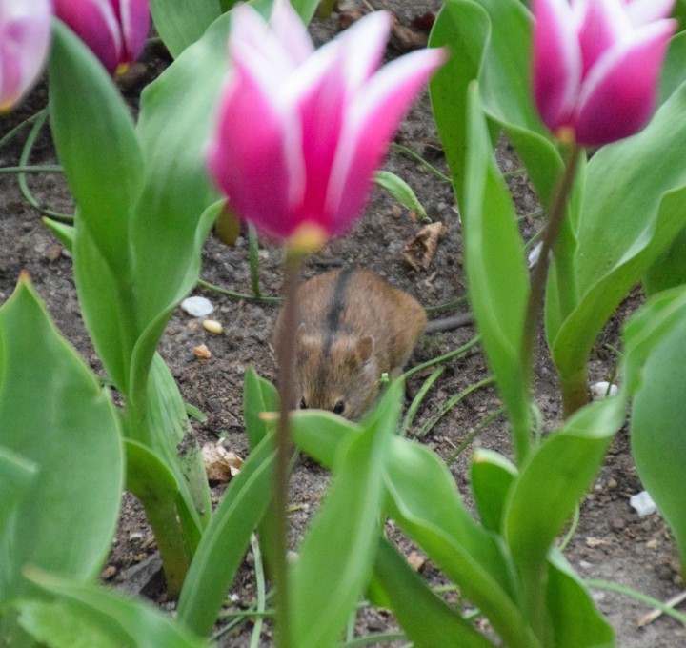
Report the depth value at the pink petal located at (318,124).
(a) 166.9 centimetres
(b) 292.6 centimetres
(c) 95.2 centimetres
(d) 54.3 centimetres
d
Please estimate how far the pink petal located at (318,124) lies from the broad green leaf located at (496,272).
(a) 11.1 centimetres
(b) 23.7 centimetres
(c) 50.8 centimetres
b
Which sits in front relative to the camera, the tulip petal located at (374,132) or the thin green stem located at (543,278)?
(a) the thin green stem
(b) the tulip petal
b
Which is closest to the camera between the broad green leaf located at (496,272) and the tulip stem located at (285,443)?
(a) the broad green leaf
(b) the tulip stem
b
